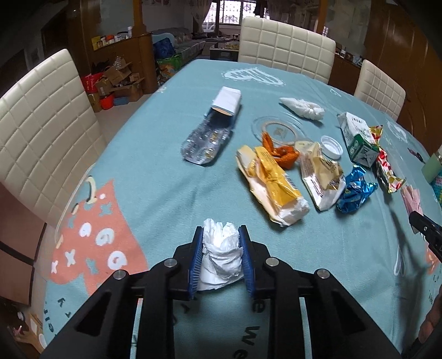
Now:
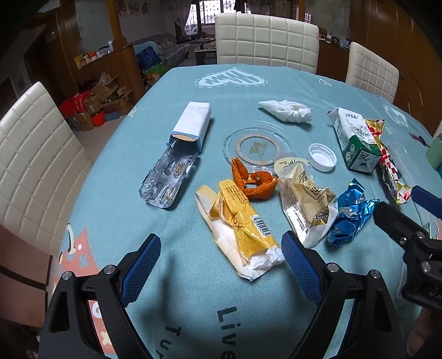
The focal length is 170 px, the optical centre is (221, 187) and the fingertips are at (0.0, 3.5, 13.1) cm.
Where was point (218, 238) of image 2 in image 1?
[253, 189]
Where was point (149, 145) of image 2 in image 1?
[182, 116]
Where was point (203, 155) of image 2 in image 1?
[235, 130]
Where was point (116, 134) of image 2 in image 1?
[146, 104]
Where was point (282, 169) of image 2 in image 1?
[302, 148]
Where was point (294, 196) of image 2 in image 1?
[312, 167]
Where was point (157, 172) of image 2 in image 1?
[196, 136]
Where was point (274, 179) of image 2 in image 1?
[297, 152]
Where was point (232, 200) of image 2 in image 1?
[266, 161]
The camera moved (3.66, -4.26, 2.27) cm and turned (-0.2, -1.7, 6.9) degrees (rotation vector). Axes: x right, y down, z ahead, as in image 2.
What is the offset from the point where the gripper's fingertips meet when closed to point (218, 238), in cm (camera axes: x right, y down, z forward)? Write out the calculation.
In image 1: (253, 189)
Lens distortion: small
With the camera's turn undone = (253, 189) rotated by (0.2, 1.7, -6.9) degrees = (258, 184)
Disparity in y = 184 - 238 = -54 px
Pixels from centre = 184 - 187 = -3 px
Depth = (focal length * move down - pixels from centre * move ahead) / disparity = (170 * (-4.26) - (-3) * 2.27) / (-54) = (-724.2 - (-6.81)) / (-54) = -717.39 / (-54) = 13.3 cm
Right of the camera = (x - centre x) * depth / focal length = (218 - 221) * 13.3 / 170 = -0.2 cm
Down from the camera = (y - centre y) * depth / focal length = (238 - 187) * 13.3 / 170 = 4.0 cm
From the fingertips = (right, down, depth) - fingertips = (-0.2, 4.0, 13.3) - (0.0, 3.5, 13.1) = (-0.2, 0.5, 0.2) cm
Would the fingertips close on that exact spot? yes
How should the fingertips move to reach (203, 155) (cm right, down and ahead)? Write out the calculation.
In image 1: (235, 130)
Lens distortion: small
With the camera's turn undone = (235, 130) rotated by (0.2, 1.7, -6.9) degrees = (233, 128)
Disparity in x = 233 - 203 = 30 px
Pixels from centre = 233 - 221 = 12 px
Depth = (focal length * move right - pixels from centre * move ahead) / disparity = (170 * 3.66 - 12 * 2.27) / 30 = (622.2 - 27.24) / 30 = 594.96 / 30 = 19.8 cm
Right of the camera = (x - centre x) * depth / focal length = (203 - 221) * 19.8 / 170 = -2.1 cm
Down from the camera = (y - centre y) * depth / focal length = (155 - 187) * 19.8 / 170 = -3.7 cm
From the fingertips = (right, down, depth) - fingertips = (-2.1, -3.7, 19.8) - (0.0, 3.5, 13.1) = (-2.1, -7.2, 6.7) cm
Would the fingertips close on that exact spot? no
